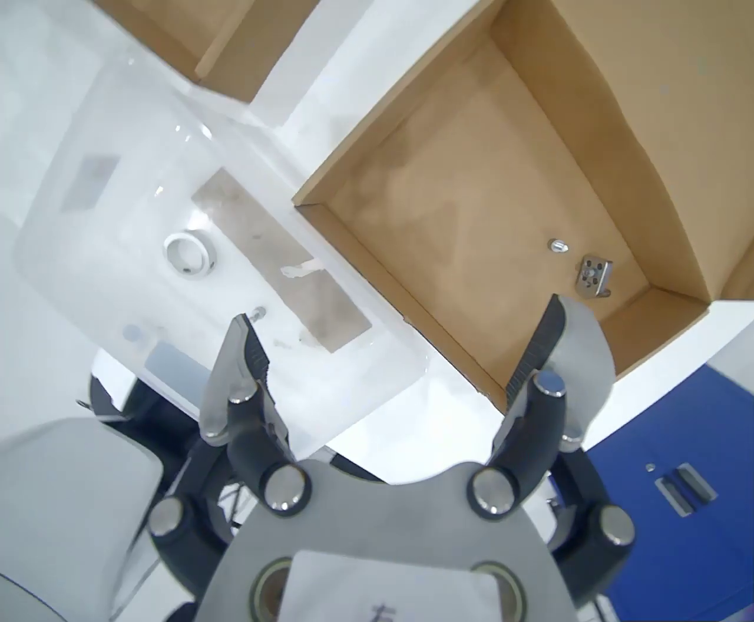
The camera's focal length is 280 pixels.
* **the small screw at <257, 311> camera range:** 30.9cm.
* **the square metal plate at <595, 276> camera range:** 27.9cm.
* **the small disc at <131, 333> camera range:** 23.9cm.
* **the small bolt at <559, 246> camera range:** 28.1cm.
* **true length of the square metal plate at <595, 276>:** 4.2cm.
